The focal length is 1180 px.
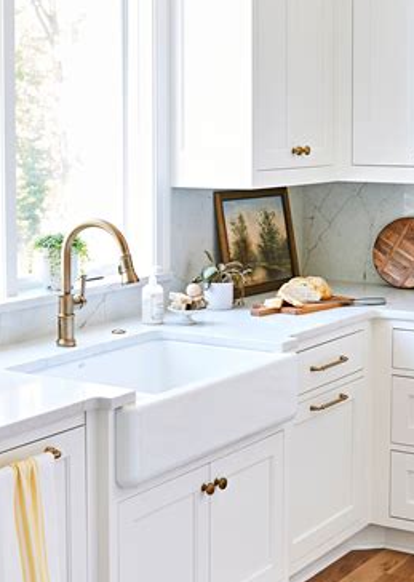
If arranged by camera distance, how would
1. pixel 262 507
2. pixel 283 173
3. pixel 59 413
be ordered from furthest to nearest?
pixel 283 173 → pixel 262 507 → pixel 59 413

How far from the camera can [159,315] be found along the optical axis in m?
3.60

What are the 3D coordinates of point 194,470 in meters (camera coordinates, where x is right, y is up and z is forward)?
(-0.03, -0.45, 2.96)

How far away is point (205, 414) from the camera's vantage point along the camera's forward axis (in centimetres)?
292

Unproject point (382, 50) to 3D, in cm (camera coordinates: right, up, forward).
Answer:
(61, 83, 409)

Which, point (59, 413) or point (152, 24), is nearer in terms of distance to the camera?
point (59, 413)

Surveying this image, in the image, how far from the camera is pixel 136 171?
3835 millimetres

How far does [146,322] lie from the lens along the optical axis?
11.8ft

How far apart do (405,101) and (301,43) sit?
1.40 feet

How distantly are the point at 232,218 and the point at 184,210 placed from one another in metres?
0.24

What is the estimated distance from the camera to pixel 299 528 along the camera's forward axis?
3642mm

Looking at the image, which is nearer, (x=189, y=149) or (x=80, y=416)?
(x=80, y=416)

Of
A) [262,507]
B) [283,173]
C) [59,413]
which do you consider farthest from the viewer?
[283,173]

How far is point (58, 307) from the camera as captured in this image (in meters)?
3.36

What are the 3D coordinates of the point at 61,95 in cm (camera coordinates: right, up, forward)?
(-44, 59, 354)

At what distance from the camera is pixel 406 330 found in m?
3.87

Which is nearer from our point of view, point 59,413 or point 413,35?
point 59,413

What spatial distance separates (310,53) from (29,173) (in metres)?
1.13

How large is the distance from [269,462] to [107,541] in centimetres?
73

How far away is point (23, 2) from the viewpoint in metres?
3.37

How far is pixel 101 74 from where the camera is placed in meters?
3.71

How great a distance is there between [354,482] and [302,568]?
0.37 metres

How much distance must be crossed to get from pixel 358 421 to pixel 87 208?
1.13 meters
